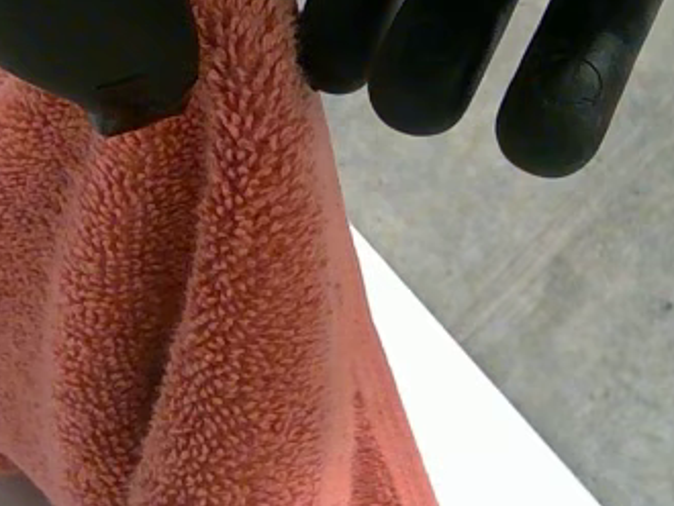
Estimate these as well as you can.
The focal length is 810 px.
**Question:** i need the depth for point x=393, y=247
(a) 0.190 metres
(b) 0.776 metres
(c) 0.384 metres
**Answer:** b

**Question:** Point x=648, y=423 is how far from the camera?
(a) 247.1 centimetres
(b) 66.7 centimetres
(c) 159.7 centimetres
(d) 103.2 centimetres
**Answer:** b

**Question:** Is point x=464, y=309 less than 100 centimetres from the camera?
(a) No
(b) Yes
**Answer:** b

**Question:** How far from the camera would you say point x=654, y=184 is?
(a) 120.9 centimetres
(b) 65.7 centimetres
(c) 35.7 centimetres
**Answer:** b

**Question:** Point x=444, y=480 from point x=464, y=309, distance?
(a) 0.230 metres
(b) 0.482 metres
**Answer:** a

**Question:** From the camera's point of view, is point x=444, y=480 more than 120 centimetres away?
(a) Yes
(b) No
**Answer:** b

